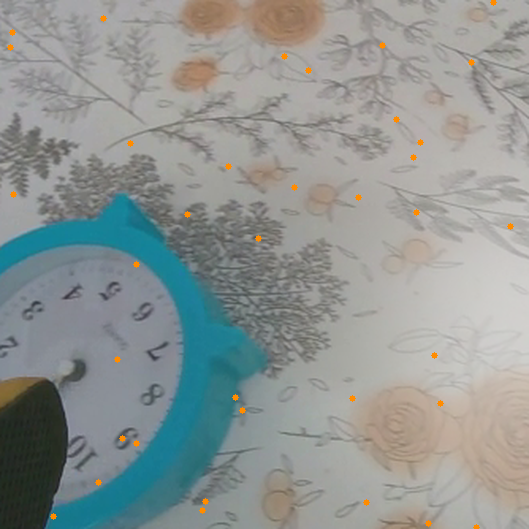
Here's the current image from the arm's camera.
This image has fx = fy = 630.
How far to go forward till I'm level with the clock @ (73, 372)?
93 mm.
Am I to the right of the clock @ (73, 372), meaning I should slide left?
Yes.
